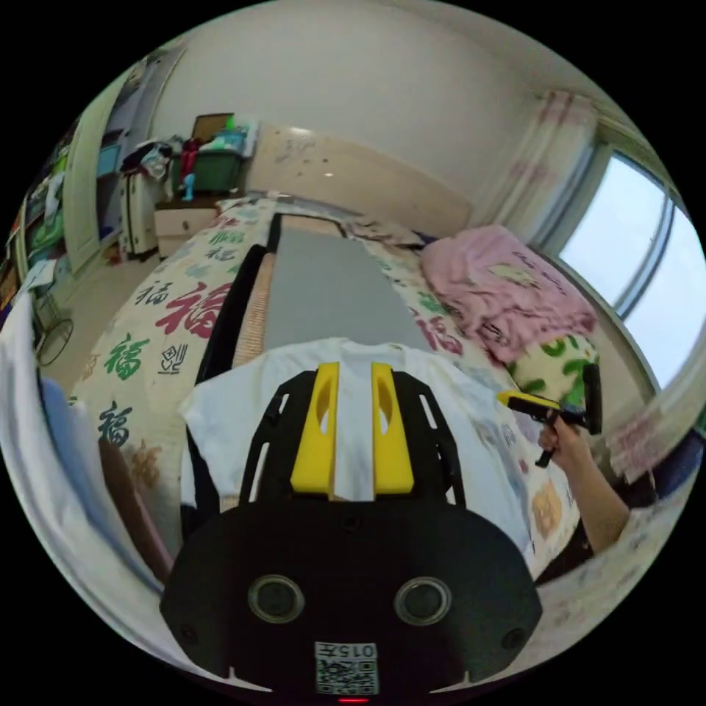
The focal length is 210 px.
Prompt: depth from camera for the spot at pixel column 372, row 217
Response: Approximately 146.3 centimetres.

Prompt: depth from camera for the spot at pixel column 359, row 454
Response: 36.1 centimetres or so.

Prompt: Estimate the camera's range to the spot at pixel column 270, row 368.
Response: It's about 41.6 centimetres away.

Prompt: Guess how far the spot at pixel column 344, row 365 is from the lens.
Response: Looks like 48.0 centimetres.

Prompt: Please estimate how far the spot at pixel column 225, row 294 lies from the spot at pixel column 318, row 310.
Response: My estimate is 27.7 centimetres.

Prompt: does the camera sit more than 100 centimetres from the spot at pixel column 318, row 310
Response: No.

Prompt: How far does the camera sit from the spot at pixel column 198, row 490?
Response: About 22.5 centimetres.

